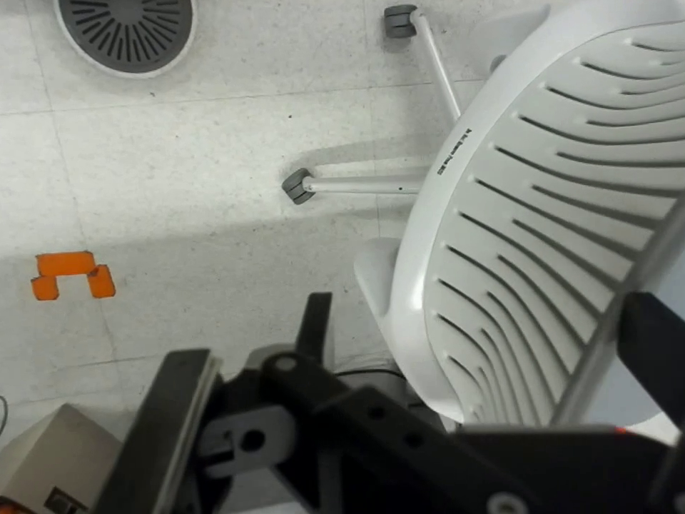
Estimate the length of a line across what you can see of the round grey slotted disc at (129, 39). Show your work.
Actual size ≈ 22.4 cm
Endpoints: (66, 39), (194, 39)
Apparent size = 194 - 66 = 128 px
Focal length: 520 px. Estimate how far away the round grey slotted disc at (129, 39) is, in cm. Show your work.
Depth = focal length × actual size / apparent size = 520 × 22.4 / 128 = 91.0 cm
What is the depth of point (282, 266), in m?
1.15
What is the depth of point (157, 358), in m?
1.17
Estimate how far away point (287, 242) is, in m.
1.14
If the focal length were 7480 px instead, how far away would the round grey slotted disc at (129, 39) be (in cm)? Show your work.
Depth = focal length × actual size / apparent size = 7480 × 22.4 / 128 = 1309.0 cm
